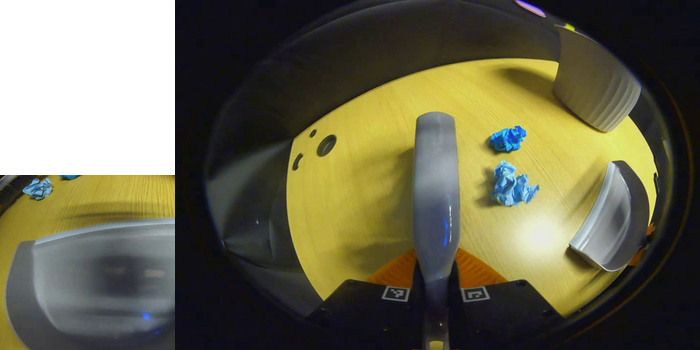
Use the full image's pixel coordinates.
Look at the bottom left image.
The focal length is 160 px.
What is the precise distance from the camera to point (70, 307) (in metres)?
0.149

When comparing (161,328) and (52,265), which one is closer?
(161,328)

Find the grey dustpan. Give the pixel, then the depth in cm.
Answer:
(117, 287), 14.4 cm

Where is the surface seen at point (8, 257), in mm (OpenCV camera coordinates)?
(-115, -14, 208)

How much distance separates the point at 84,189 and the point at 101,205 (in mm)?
59

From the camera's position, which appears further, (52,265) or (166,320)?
(52,265)

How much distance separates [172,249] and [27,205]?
24.4 centimetres

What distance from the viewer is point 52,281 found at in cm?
16.7

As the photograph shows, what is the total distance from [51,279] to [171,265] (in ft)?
0.413

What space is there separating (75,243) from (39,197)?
142 mm

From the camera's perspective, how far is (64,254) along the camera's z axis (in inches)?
6.77

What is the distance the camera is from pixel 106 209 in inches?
7.30

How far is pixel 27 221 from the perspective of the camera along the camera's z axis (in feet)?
0.744

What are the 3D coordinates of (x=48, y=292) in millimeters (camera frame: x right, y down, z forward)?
(-43, 35, 163)

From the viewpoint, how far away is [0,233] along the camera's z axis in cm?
24.2

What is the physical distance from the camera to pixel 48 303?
0.515 ft

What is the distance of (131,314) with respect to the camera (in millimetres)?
129

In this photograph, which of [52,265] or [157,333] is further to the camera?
[52,265]
